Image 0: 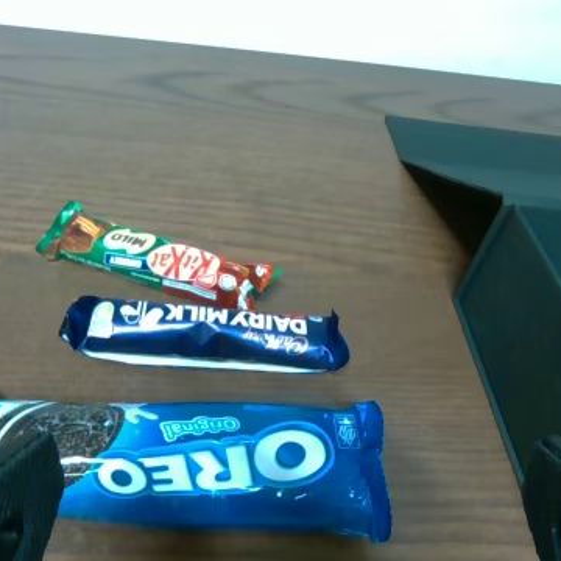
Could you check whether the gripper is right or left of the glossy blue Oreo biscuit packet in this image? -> right
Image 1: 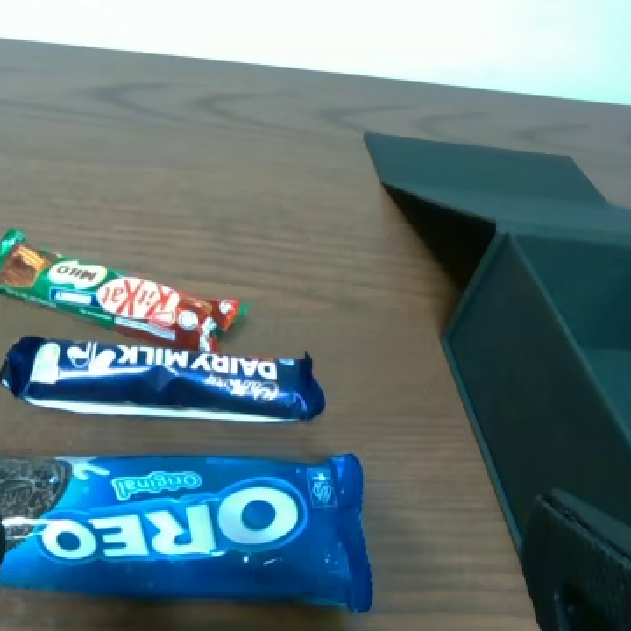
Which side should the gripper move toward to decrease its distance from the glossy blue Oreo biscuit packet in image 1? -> left
